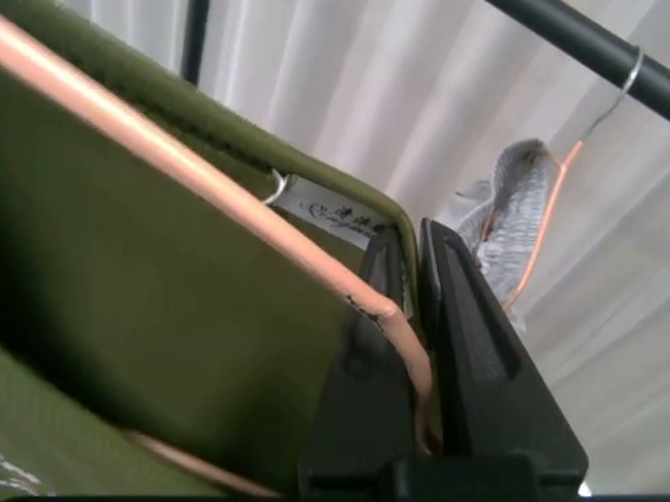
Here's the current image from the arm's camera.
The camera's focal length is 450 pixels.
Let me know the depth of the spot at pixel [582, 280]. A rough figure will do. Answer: 0.98 m
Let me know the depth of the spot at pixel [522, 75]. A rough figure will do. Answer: 0.86 m
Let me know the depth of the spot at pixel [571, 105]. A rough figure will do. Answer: 0.83 m
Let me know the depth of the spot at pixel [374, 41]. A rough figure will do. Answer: 1.00 m
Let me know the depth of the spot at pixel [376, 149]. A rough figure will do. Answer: 1.15 m
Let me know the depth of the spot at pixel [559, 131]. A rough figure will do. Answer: 0.87 m
